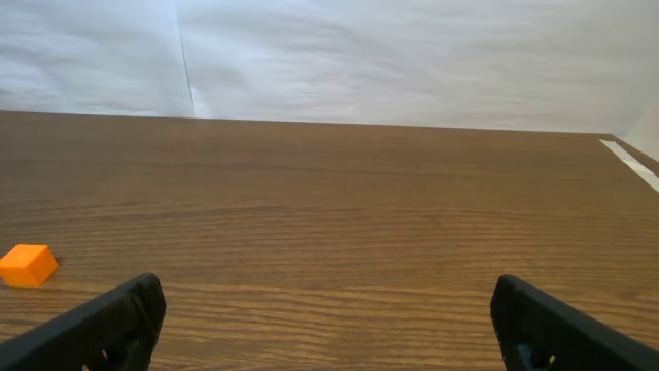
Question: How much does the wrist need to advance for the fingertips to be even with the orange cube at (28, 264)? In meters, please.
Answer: About 0.116 meters along the axis.

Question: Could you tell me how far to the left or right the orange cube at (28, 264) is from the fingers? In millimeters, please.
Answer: 263 millimeters left.

